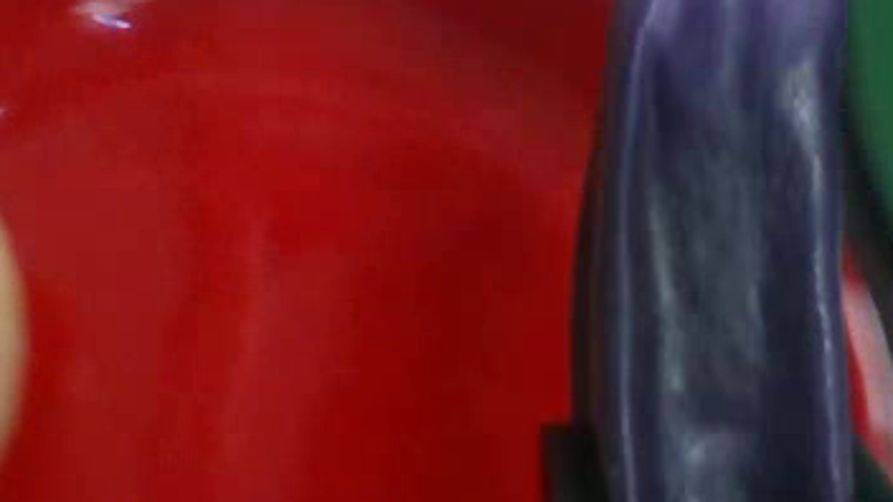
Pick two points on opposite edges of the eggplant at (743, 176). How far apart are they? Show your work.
True size ≈ 2.5 cm
Edges: (603, 178), (839, 176)
Size in the image = √((839 − 603)² + (178 − 176)²) = 236 px
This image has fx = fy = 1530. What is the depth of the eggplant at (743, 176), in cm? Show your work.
Depth = focal length × true size ÷ size in the image = 1530 × 2.5 ÷ 236 = 16.2 cm
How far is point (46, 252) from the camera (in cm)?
30.8
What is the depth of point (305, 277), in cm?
30.2
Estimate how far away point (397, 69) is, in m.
0.312
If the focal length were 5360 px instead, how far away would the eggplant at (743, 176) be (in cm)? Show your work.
Depth = focal length × true size ÷ size in the image = 5360 × 2.5 ÷ 236 = 56.8 cm
